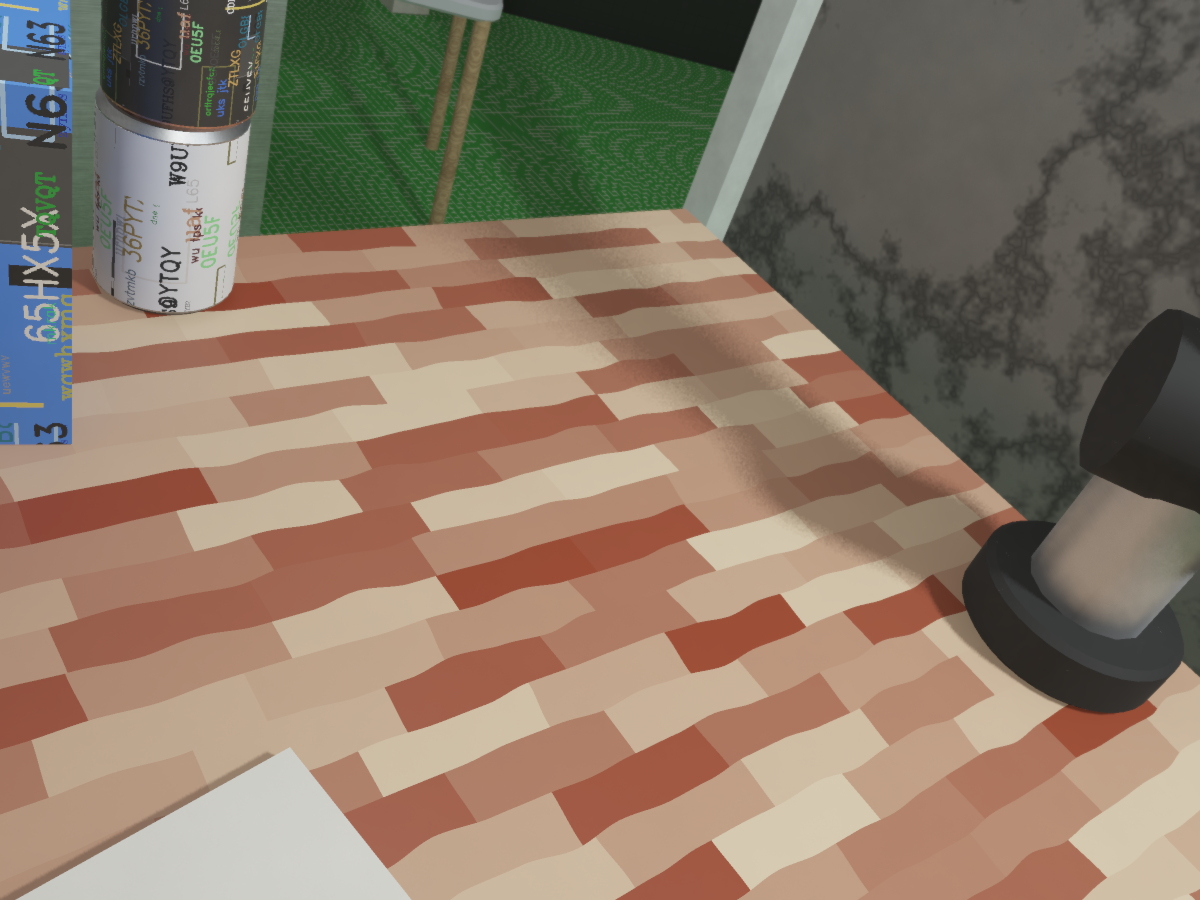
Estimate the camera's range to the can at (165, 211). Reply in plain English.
It's 560 mm away.
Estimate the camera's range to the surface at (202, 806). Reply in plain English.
It's 392 mm away.
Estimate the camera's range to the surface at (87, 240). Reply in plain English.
It's 1683 mm away.
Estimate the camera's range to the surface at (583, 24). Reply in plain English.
It's 3250 mm away.
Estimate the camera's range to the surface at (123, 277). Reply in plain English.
It's 586 mm away.
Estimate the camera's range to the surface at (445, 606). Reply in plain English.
It's 507 mm away.
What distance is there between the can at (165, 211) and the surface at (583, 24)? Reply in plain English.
Close to 2923 mm.
